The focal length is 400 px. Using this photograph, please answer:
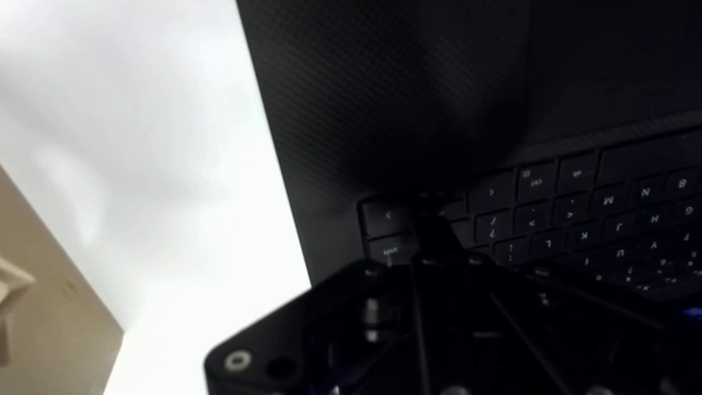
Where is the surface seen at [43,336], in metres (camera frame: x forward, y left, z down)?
(0.134, 0.103, 0.046)

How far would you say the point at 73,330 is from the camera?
0.151 meters

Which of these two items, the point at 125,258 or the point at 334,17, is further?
the point at 125,258

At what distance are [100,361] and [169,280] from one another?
0.041 meters

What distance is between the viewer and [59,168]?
5.94 inches

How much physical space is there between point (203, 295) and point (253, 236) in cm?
4.2

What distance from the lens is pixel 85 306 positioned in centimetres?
16.6

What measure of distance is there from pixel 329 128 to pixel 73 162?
0.097 meters

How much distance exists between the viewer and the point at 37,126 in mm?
144

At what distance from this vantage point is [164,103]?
14.8 cm

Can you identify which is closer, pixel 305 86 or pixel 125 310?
pixel 305 86

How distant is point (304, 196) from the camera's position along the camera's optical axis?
16.4cm

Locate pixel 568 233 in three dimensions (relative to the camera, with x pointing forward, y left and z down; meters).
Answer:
(0.198, -0.106, 0.017)

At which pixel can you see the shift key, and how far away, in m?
(390, 252), 0.183 m

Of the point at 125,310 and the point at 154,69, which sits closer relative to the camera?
the point at 154,69

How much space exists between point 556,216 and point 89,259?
0.687 ft

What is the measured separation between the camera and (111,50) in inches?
5.35

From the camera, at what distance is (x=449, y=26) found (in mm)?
141
